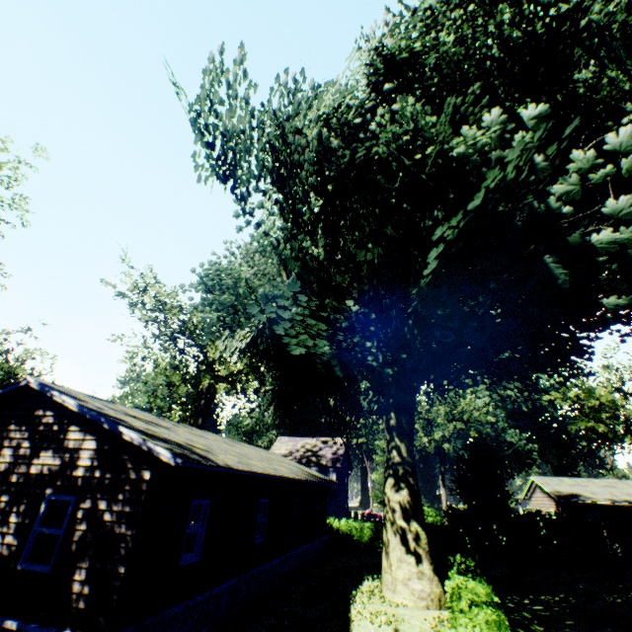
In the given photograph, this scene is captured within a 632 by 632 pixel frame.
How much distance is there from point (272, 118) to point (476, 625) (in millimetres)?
13145

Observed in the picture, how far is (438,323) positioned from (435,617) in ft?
32.6

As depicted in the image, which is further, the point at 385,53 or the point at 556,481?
the point at 556,481

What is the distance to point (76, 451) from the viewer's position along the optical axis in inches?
353

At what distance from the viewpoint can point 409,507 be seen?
13.6m

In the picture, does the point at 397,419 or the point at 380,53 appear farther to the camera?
the point at 397,419

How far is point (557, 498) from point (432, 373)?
3247 centimetres

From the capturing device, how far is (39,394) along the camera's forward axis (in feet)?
34.0

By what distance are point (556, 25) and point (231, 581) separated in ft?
64.2

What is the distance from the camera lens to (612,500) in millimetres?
30234

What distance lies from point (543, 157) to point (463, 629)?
967 cm

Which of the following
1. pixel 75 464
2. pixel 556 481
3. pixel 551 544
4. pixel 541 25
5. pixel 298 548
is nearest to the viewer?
pixel 75 464

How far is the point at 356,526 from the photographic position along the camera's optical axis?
27156 millimetres

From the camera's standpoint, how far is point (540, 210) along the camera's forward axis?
7148mm

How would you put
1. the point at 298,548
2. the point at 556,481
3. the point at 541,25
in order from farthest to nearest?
the point at 556,481, the point at 298,548, the point at 541,25

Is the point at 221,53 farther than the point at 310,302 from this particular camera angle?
No

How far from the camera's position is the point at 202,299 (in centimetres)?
1441

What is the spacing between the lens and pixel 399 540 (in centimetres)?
1307

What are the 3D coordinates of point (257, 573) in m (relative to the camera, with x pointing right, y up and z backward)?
(-2.45, -10.75, -13.20)

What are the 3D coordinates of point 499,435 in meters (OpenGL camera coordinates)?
(40.83, -26.74, -70.44)

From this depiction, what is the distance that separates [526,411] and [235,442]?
7405 centimetres

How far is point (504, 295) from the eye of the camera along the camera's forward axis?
357 inches

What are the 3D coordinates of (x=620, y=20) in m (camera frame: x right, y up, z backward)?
(11.15, 10.82, -11.56)
